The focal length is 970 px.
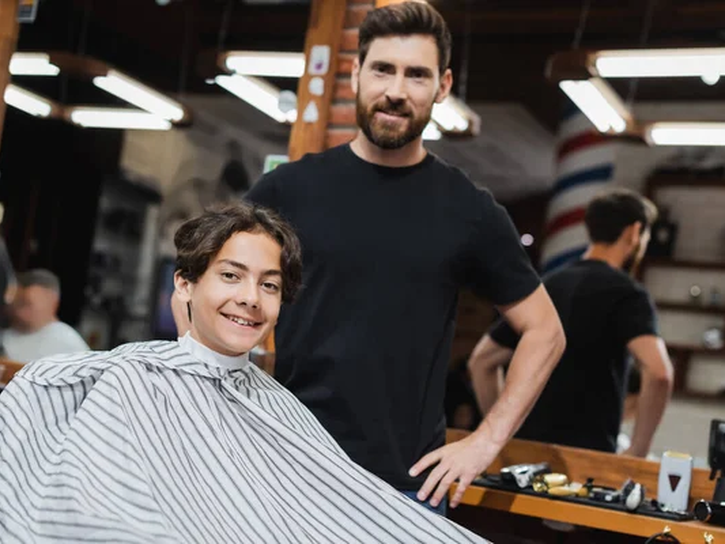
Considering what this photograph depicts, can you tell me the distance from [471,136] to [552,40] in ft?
5.09

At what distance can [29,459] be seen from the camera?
182 centimetres

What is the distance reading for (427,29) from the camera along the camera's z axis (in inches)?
82.5

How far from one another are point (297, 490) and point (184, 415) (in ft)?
0.87

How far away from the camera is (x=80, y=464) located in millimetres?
1739

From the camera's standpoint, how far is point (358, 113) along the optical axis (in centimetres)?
213

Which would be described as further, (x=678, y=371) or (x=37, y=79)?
(x=678, y=371)

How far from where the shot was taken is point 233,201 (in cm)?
214

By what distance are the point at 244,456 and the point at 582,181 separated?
5.74 m

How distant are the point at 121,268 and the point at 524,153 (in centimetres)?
417

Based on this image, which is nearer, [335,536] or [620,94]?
[335,536]

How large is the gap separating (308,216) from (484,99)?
19.8 feet

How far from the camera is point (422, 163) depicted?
2.17 metres

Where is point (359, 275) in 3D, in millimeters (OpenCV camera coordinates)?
(-6, 7, 2055)

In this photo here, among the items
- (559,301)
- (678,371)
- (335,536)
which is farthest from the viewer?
(678,371)

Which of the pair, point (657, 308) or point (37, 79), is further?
point (657, 308)

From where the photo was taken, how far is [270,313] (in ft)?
6.59

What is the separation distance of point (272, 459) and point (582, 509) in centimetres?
90

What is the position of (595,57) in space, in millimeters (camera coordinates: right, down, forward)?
(988, -910, 4095)

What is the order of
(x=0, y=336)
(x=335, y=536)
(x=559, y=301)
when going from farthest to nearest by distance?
(x=0, y=336) → (x=559, y=301) → (x=335, y=536)

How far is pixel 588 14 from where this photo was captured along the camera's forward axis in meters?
6.04

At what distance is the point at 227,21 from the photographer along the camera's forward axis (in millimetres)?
6972

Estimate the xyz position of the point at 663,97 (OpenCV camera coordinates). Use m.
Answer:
(2.28, -1.32, 7.30)
